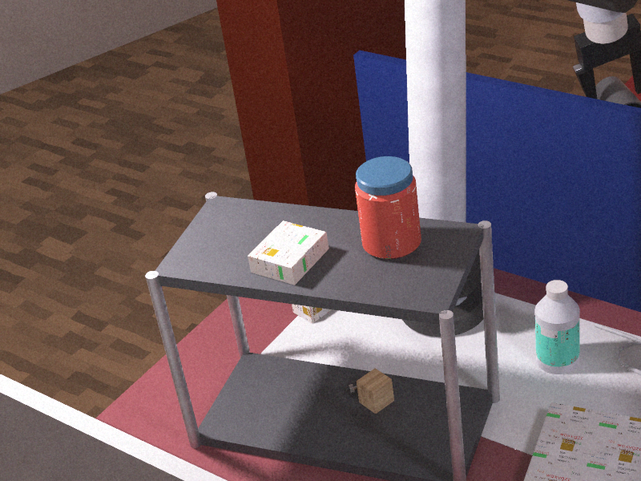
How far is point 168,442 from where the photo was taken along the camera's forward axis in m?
1.740

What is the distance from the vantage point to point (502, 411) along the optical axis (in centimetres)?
170.6

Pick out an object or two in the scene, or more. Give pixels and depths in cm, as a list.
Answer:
- bottle [557, 330]: 170.5 cm
- block [375, 390]: 168.8 cm

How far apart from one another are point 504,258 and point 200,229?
30.38 inches

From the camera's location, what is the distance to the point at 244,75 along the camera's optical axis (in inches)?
109.48

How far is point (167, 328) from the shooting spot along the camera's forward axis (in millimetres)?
1594

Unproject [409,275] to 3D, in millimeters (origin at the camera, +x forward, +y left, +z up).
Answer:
(1482, -111, -43)

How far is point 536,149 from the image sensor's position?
2.020m

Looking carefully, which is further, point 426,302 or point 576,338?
point 576,338

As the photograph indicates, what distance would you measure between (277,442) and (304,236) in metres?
0.334

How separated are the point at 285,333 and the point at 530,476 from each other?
1.658ft

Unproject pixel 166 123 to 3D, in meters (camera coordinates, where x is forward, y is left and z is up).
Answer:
(3.897, 0.503, 0.383)

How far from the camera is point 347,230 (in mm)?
1576

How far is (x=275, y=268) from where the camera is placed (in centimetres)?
149.6

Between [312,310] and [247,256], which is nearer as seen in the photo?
[247,256]

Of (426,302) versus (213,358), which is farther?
(213,358)

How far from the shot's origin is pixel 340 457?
1.650m

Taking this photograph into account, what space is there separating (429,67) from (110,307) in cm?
170.2
